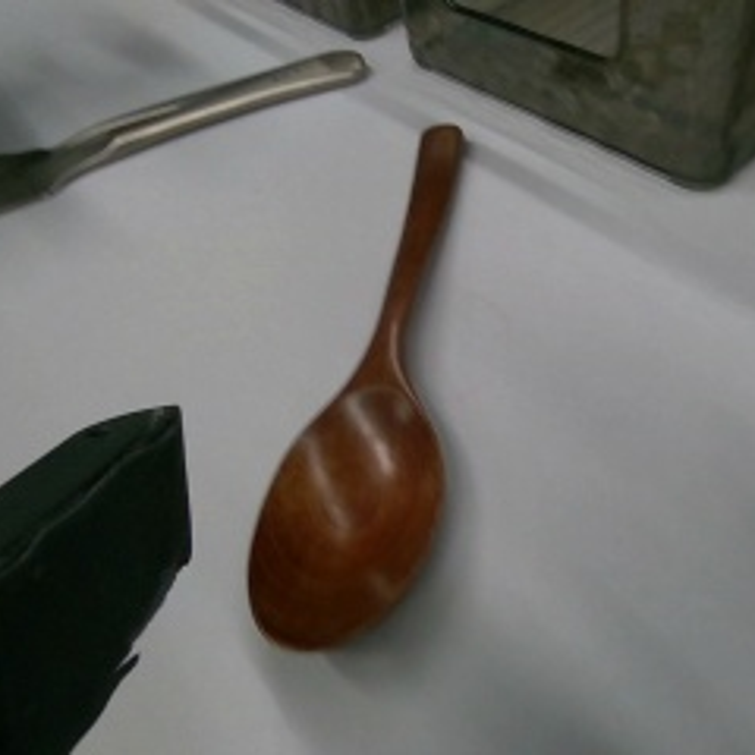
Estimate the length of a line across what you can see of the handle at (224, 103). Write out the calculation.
Real span: about 11.2 cm
Endpoints: (101, 144), (361, 59)
Apparent span = sqrt((361 - 101)^2 + (144 - 59)^2) = 274 px
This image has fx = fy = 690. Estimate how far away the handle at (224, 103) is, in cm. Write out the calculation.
Distance from the camera = focal length * real span / apparent span = 690 * 11.2 / 274 = 28.2 cm
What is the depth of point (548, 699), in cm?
13.0
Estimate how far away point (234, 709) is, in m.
0.14
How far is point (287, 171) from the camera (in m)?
0.25
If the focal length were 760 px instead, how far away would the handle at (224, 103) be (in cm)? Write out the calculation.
Distance from the camera = focal length * real span / apparent span = 760 * 11.2 / 274 = 31.1 cm
